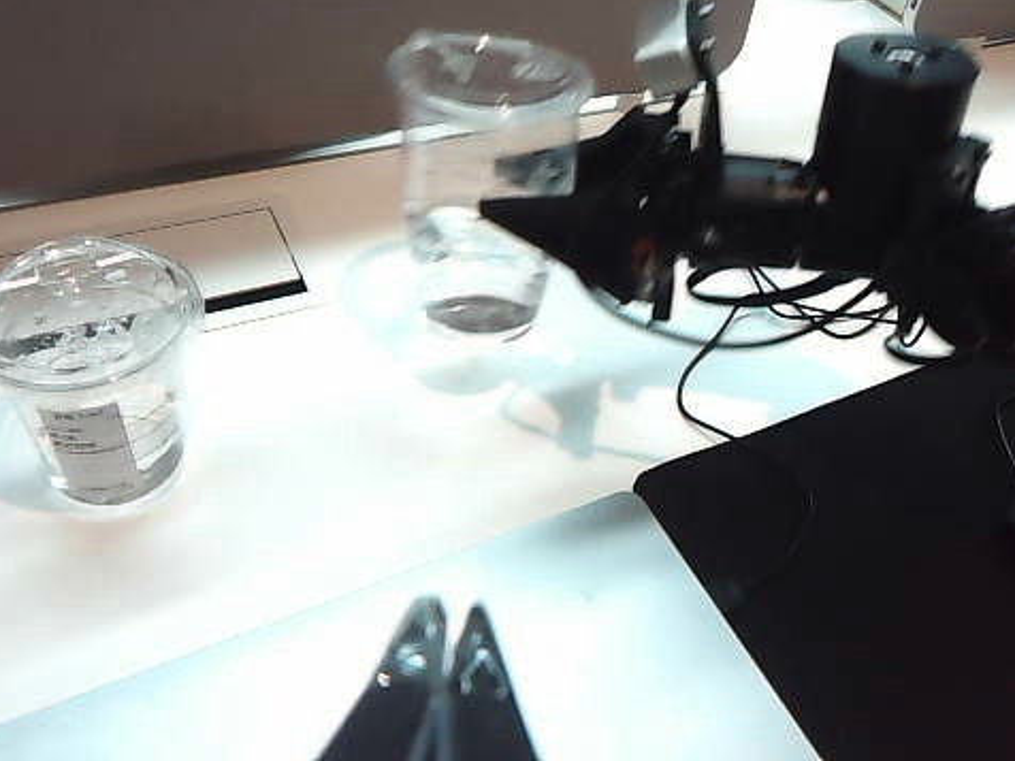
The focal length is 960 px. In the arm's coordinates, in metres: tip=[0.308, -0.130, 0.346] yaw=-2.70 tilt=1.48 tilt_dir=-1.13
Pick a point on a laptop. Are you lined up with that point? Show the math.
Laptop: at (572, 636)
Going straight down, the gripper lands: below the image
Offset right in the image: about 0.037 m
Offset up in the image: about 0.198 m
Image right, in the arm's axes = (cos(yaw), sin(yaw)) = (cos(-2.70), sin(-2.70)) = (-0.904, -0.427)
Image up, in the arm's axes = (-sin(yaw), cos(yaw)) = (0.427, -0.904)
Move = offset right * image right + offset up * image up = 0.037 * (-0.904, -0.427) + 0.198 * (0.427, -0.904) = (0.051, -0.195) m
New position = tip + move = (0.308, -0.130) + (0.051, -0.195) = (0.359, -0.325) m
Distance to move = sqrt(0.051^2 + (-0.195)^2) = 0.202 m
Lined up (within 0.02 m)? 0.202 >= 0.02, so no
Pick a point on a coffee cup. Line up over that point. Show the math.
Coffee cup: at (482, 186)
Going straight down, the gripper lands: below the image
Offset right in the image: about -0.016 m
Offset up in the image: about 0.335 m
Image right, in the arm's axes = (cos(yaw), sin(yaw)) = (cos(-2.70), sin(-2.70)) = (-0.904, -0.427)
Image up, in the arm's axes = (-sin(yaw), cos(yaw)) = (0.427, -0.904)
Move = offset right * image right + offset up * image up = -0.016 * (-0.904, -0.427) + 0.335 * (0.427, -0.904) = (0.158, -0.296) m
New position = tip + move = (0.308, -0.130) + (0.158, -0.296) = (0.466, -0.426) m
Distance to move = sqrt(0.158^2 + (-0.296)^2) = 0.336 m
Already lined up (within 0.02 m)? 0.336 >= 0.02, so no
